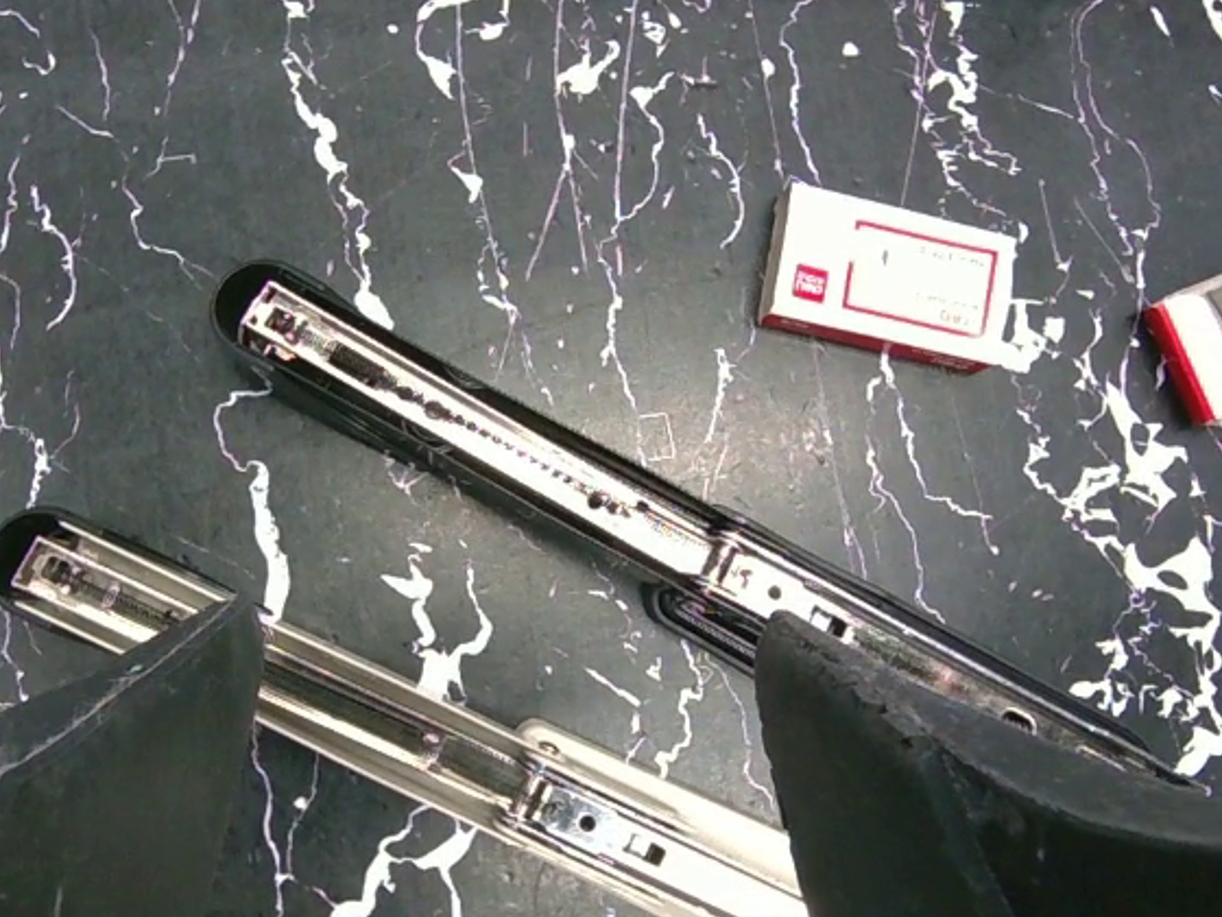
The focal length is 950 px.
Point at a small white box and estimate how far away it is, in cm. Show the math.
Position in the image: (889, 278)
Edges: (770, 251), (1009, 306)
Apparent size = sqrt((1009 - 770)**2 + (306 - 251)**2) = 245 px
Real size ~ 7.1 cm
Distance from the camera = focal length * real size / apparent size = 950 * 7.1 / 245 = 27.5 cm
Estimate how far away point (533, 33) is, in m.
0.275
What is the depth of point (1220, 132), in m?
0.291
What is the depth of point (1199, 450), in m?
0.281
